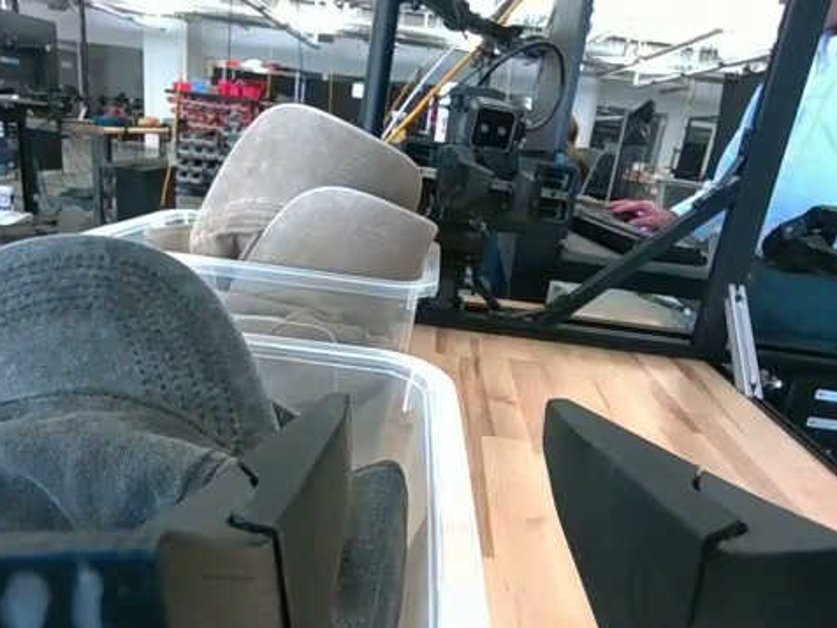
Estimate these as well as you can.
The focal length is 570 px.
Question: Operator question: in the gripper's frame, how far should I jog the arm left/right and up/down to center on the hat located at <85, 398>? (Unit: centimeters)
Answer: left: 11.4 centimetres and down: 3.1 centimetres

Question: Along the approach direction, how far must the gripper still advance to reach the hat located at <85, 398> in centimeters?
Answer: 6.7 centimetres

